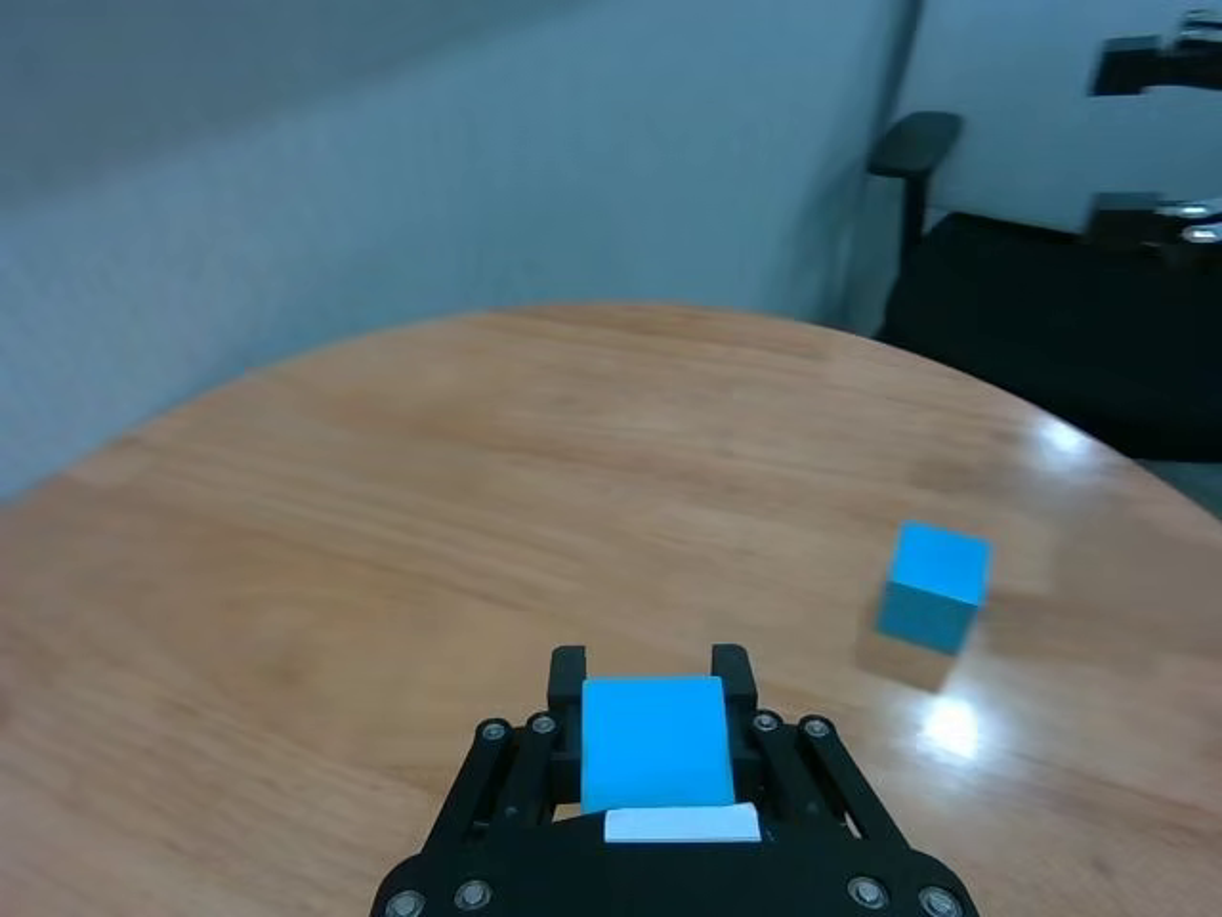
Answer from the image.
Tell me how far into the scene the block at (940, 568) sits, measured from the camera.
0.253 m or so.
